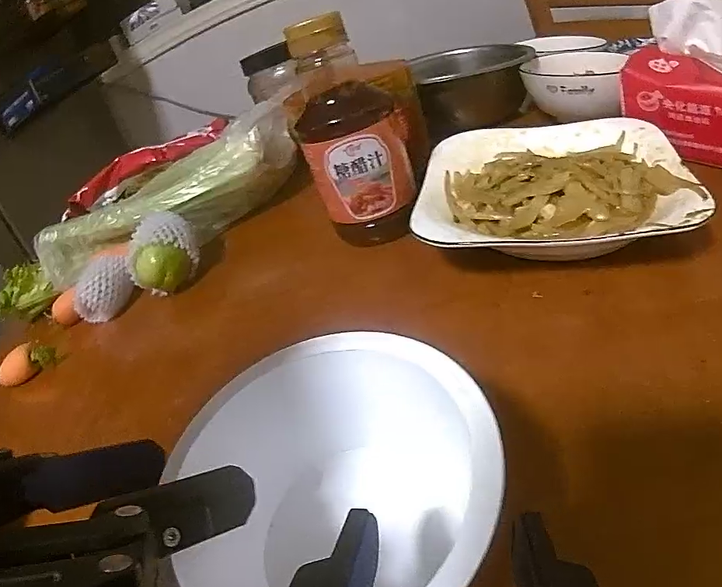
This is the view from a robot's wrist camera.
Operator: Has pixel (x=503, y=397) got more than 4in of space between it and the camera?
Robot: Yes
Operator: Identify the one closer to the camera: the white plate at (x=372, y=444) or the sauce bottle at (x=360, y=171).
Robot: The white plate
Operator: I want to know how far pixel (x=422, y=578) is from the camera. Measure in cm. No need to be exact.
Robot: Around 13cm
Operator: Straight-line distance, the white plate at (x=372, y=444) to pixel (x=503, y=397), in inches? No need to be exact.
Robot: Around 2in
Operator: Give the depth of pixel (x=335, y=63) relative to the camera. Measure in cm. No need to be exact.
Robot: Around 26cm
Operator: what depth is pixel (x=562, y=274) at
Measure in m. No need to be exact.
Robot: Around 0.23m
